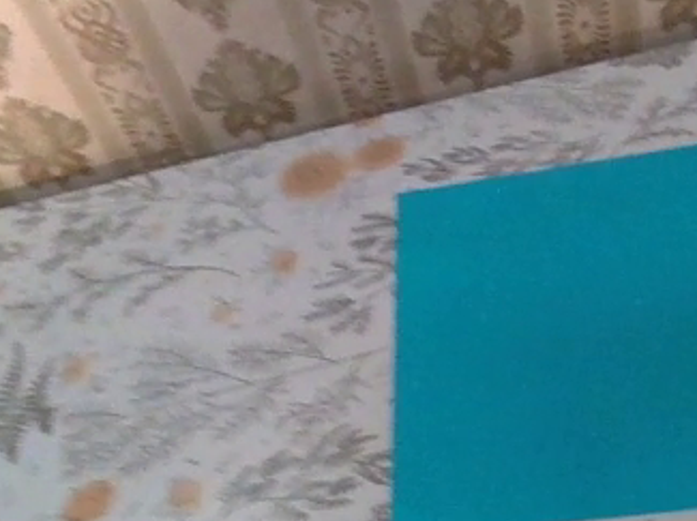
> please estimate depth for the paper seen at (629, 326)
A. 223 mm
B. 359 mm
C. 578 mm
B
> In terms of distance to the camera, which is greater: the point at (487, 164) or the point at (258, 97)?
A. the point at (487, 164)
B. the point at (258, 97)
B
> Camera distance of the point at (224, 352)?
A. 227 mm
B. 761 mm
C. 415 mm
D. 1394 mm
C
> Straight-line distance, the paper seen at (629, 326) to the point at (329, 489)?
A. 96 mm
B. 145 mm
B
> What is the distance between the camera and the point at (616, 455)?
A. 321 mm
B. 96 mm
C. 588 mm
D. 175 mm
A
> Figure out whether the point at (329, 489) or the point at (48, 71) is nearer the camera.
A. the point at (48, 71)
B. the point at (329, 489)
B
